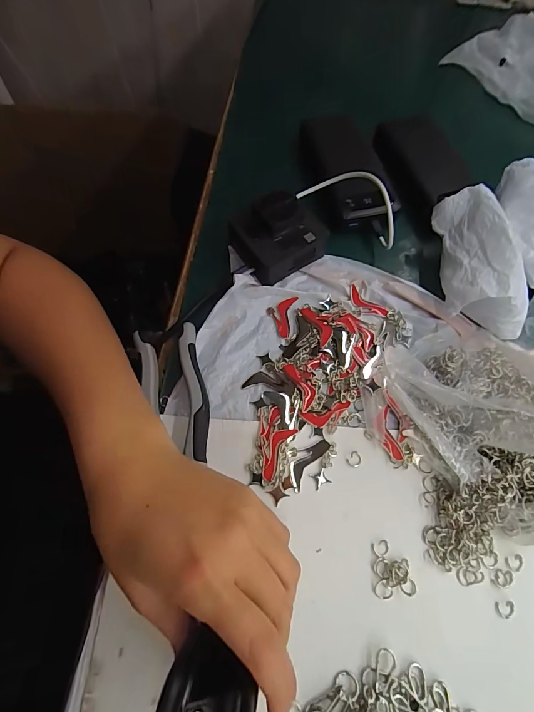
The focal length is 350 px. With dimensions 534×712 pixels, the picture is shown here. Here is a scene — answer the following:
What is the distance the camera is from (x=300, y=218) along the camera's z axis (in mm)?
344

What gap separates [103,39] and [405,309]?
103.5 cm

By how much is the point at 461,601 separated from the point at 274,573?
6.64 inches

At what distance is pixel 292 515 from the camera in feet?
0.877

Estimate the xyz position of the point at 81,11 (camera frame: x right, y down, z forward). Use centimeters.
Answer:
(-42.0, -78.2, 84.0)

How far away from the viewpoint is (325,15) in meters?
0.651

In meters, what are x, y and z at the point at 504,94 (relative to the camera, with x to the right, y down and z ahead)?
(0.320, -0.350, 0.477)

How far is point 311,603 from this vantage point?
9.77 inches

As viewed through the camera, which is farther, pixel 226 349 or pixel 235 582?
pixel 226 349

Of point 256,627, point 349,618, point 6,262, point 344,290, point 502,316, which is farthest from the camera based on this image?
point 344,290

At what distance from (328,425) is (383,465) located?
55mm

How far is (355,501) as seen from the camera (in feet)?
0.906

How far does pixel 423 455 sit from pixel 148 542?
0.734 ft

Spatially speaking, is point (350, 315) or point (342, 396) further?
point (350, 315)

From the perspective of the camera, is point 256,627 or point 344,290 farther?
point 344,290

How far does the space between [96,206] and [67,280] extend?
75.9cm

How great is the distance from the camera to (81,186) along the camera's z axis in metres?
0.882

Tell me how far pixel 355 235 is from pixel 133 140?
0.650m

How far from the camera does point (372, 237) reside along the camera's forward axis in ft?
1.263

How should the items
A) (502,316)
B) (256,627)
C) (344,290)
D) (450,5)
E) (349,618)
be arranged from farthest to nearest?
(450,5)
(344,290)
(502,316)
(349,618)
(256,627)

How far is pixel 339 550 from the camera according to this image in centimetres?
26.1

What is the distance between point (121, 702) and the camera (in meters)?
0.223

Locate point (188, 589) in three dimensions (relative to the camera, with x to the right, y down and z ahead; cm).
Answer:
(-3.5, 10.4, 15.3)
